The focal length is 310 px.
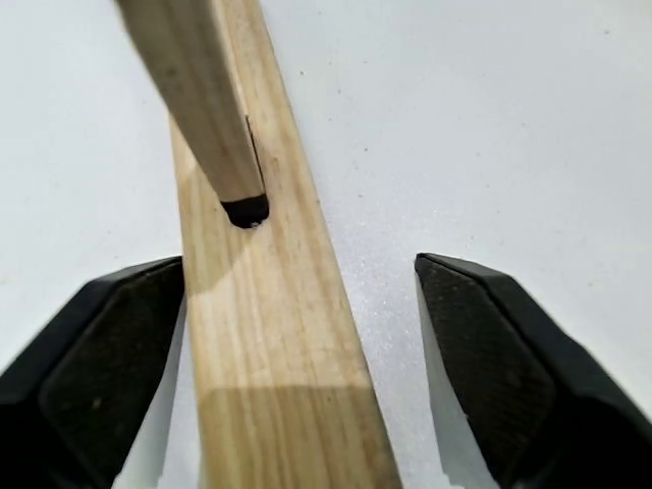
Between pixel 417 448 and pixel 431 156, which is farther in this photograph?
pixel 431 156

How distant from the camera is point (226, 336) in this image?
78 mm

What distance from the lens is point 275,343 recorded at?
7.6 centimetres

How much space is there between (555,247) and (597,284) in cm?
1.6

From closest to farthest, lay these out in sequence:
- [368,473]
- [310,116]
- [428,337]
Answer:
[368,473] < [428,337] < [310,116]

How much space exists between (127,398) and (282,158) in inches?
3.01

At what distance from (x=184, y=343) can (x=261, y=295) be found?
0.033m

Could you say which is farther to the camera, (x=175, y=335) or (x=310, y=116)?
(x=310, y=116)

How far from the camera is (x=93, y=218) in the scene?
11.2 cm

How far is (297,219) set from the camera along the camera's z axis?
0.089 meters

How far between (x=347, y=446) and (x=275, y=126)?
0.095 m

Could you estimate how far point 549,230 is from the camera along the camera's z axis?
10.5cm

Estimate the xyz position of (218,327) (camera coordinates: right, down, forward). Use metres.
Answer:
(-0.027, 0.018, 0.079)

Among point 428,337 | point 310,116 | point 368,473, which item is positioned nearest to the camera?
point 368,473

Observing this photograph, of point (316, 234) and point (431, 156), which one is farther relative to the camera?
point (431, 156)

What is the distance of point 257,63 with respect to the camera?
11.8 cm

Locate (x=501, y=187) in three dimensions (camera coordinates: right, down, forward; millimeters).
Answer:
(64, -25, 111)

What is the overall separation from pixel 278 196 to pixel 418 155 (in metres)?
0.059

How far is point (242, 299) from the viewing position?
3.19 inches

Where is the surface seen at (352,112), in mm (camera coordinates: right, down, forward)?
(12, -59, 126)

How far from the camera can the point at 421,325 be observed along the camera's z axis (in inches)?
3.67

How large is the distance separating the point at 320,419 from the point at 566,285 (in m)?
0.088

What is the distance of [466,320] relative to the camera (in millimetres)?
73
